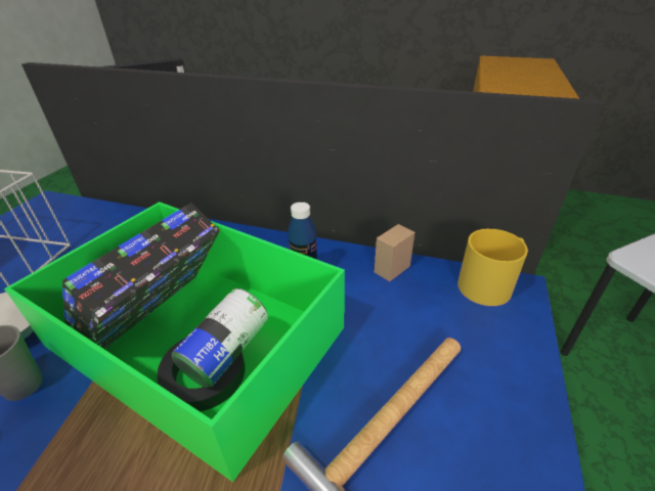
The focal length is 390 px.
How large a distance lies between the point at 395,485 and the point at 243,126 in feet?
2.273

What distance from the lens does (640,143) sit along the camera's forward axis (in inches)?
85.28

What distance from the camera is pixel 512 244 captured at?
2.140 ft

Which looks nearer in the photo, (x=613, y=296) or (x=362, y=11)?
(x=613, y=296)

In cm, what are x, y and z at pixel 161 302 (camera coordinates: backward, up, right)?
(-64.5, -9.4, -27.6)

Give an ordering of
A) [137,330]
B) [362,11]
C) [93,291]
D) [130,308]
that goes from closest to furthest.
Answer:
[93,291] < [130,308] < [137,330] < [362,11]

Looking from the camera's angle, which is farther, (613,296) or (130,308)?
(613,296)

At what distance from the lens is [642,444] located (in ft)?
3.888

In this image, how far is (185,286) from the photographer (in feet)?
2.273

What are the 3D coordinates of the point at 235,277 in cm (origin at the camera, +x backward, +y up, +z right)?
(-69.4, -5.7, -16.3)

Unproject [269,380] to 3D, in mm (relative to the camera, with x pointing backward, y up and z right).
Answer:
(-442, -153, -66)

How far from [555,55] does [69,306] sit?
245.4cm

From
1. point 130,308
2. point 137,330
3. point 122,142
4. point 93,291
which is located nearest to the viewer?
point 93,291

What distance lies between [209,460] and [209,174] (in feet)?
2.130

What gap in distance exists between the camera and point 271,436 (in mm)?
479

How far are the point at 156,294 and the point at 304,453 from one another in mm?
314

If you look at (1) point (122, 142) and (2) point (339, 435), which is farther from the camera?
(1) point (122, 142)

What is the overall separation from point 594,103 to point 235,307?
0.622 meters

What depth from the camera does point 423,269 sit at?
72.4 centimetres

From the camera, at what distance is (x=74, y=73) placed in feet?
2.853

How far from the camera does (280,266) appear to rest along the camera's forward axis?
1.990 ft

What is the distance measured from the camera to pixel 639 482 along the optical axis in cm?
110.2

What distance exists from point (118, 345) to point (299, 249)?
31.3cm
